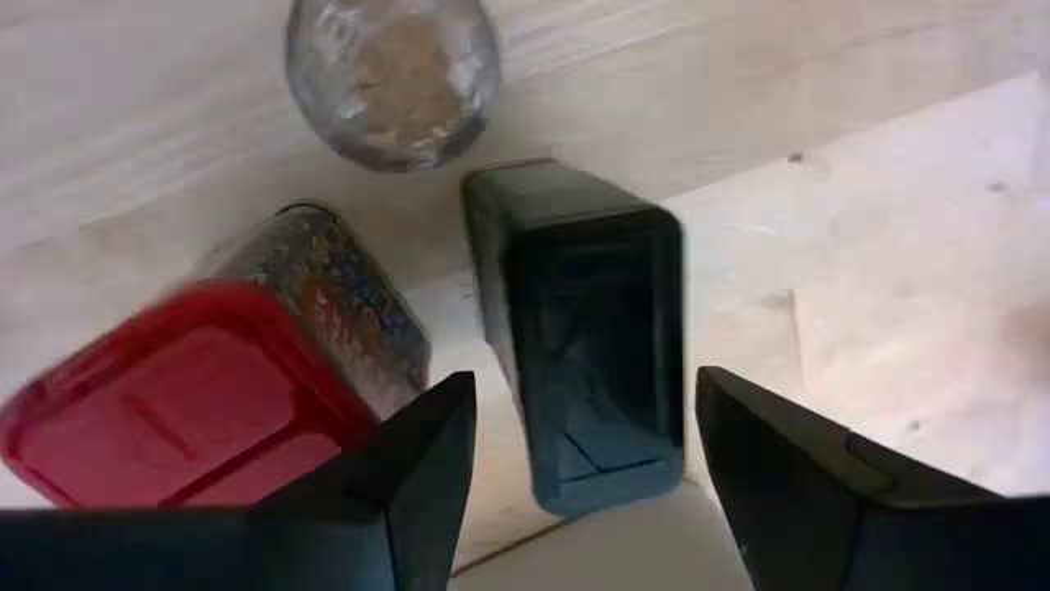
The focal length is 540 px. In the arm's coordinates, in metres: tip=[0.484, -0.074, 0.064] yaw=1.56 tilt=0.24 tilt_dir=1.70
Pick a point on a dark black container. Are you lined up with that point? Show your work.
Dark black container: pixel (578, 245)
Where the gripper would land: (577, 385)
Offset right in the image ≈ -0.006 m
Offset up in the image ≈ 0.033 m
Image right, in the arm's axes = (cos(yaw), sin(yaw)) = (cos(1.56), sin(1.56)) = (0.011, 1.000)
Image up, in the arm's axes = (-sin(yaw), cos(yaw)) = (-1.000, 0.011)
Move = offset right * image right + offset up * image up = -0.006 * (0.011, 1.000) + 0.033 * (-1.000, 0.011) = (-0.033, -0.006) m
Target = tip + move = (0.484, -0.074) + (-0.033, -0.006) = (0.451, -0.080) m
Distance to move = sqrt((-0.033)^2 + (-0.006)^2) = 0.034 m
Lined up (within 0.02 m)? 0.034 >= 0.02, so no
